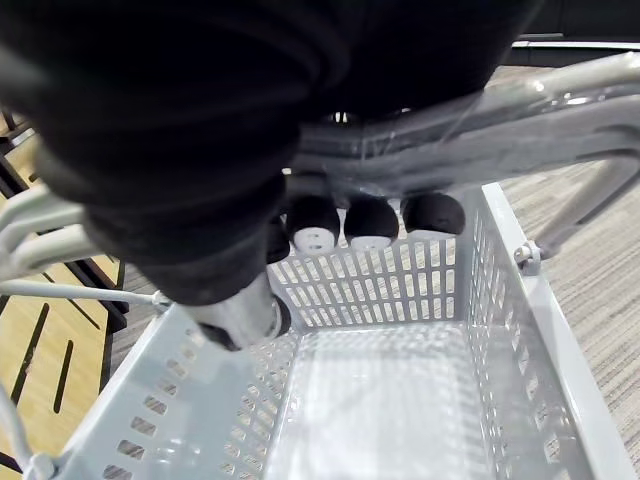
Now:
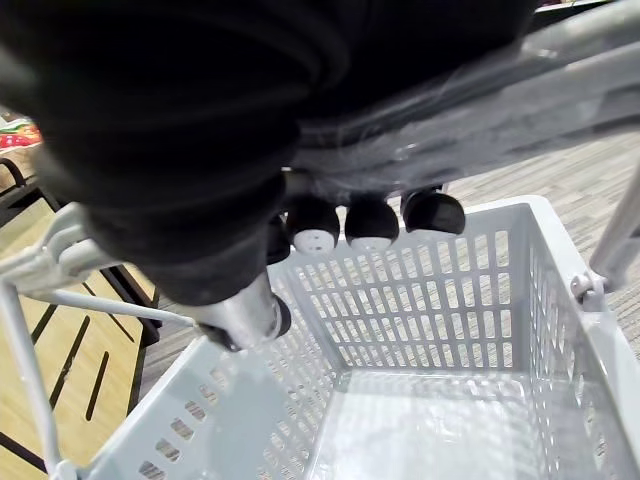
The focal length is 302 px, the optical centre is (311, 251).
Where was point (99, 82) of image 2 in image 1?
on the gripper
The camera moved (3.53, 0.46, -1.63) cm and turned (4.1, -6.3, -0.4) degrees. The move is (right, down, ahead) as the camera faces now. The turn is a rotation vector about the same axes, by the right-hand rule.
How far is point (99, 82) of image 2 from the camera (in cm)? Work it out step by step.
In image 1: it moves with the camera, so can't triangulate
Estimated depth ≈ 4.7 cm
